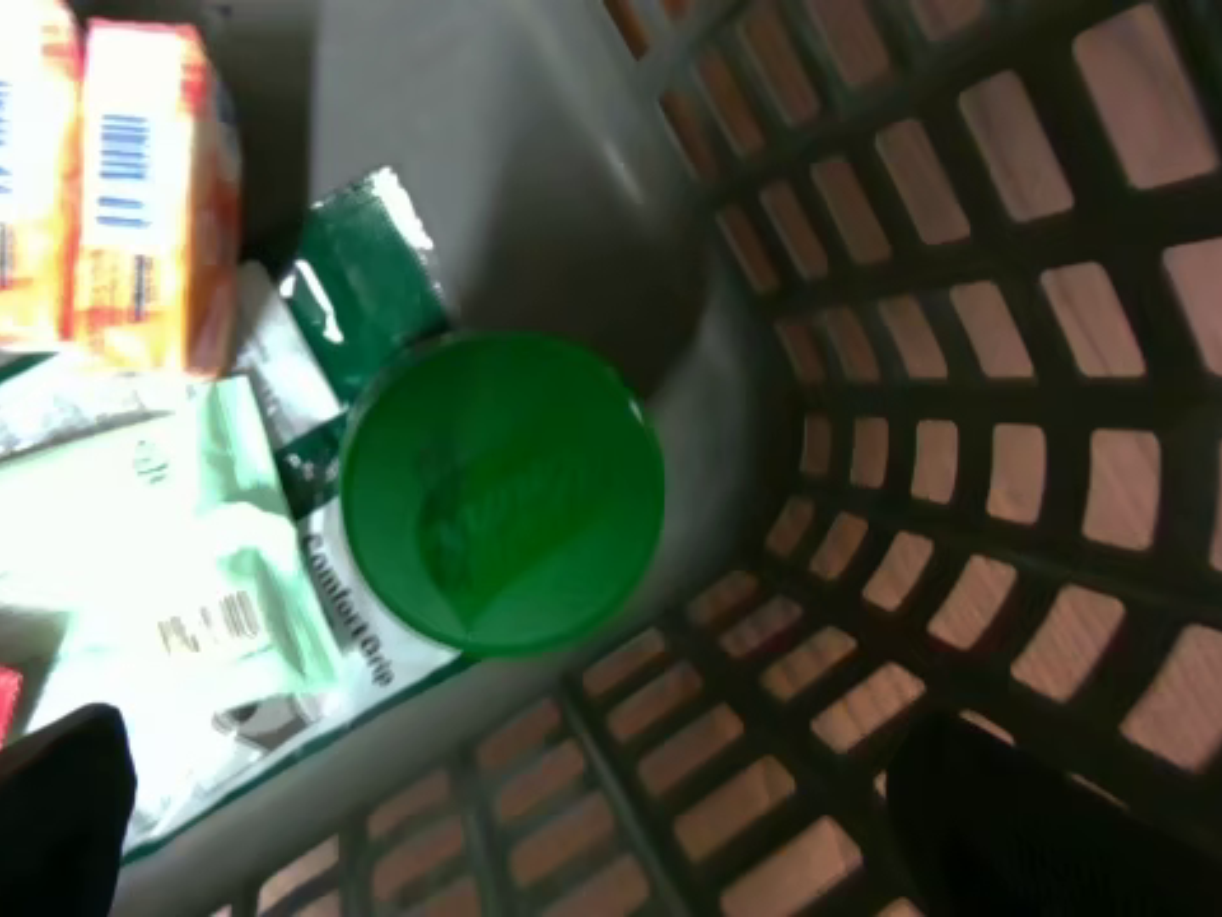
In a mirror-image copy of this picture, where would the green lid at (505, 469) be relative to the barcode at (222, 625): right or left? left
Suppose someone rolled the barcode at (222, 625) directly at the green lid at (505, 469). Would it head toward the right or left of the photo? right
